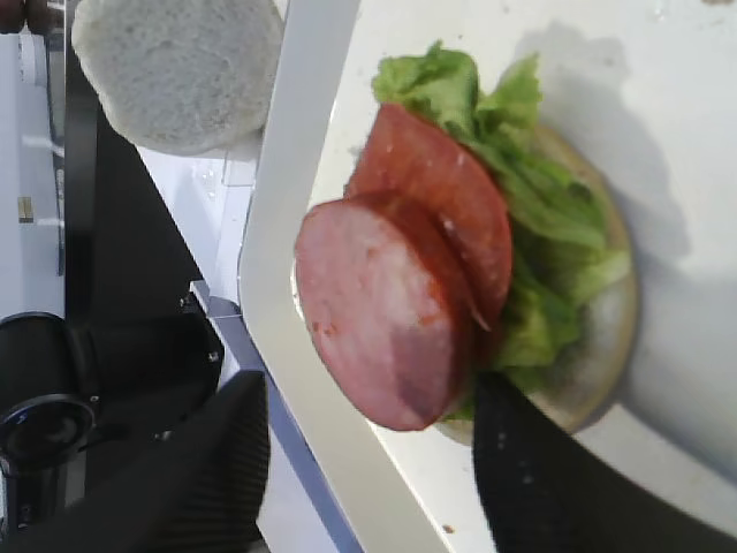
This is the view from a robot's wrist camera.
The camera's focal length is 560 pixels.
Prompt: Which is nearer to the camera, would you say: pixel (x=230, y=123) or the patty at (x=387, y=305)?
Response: The patty at (x=387, y=305).

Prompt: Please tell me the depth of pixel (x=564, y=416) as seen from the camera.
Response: 0.135 m.

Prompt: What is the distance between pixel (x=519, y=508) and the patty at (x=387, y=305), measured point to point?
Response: 0.053 m.

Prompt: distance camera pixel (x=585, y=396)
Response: 0.131 m.

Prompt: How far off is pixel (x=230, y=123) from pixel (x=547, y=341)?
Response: 0.194 m.

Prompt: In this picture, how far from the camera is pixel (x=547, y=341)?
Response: 0.116 m.

